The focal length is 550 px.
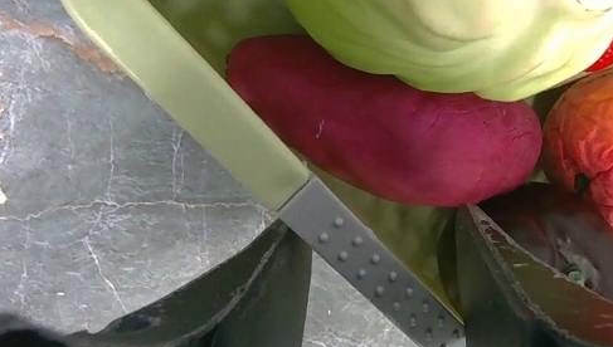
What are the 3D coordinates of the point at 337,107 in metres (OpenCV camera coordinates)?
(0.009, -0.018, 0.151)

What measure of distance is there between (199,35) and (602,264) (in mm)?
147

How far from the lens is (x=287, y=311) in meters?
0.114

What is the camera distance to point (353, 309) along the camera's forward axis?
0.215m

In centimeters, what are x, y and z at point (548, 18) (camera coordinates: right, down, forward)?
(5.1, -3.3, 10.8)

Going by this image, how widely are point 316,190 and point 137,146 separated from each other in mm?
89

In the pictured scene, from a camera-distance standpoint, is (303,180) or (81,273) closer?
(303,180)

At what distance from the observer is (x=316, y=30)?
133 mm

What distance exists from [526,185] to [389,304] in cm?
9.1

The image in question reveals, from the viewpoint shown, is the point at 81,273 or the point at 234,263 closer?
the point at 234,263

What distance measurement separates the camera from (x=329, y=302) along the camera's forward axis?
212mm

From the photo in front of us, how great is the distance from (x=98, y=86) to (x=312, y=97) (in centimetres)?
6.9

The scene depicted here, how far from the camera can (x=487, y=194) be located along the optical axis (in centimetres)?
17.4

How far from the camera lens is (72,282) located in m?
0.183

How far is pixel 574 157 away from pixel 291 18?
110mm

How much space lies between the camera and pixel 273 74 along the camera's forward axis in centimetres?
14.9

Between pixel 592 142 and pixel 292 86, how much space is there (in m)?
0.107

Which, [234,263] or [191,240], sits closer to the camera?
[234,263]

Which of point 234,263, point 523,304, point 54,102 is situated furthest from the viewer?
point 54,102

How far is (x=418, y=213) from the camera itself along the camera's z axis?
17.4cm

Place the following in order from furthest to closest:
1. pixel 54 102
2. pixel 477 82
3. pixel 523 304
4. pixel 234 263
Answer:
1. pixel 54 102
2. pixel 477 82
3. pixel 234 263
4. pixel 523 304

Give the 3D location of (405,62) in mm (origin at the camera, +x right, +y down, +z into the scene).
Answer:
(24, -26, 126)

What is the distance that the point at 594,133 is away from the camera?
176mm
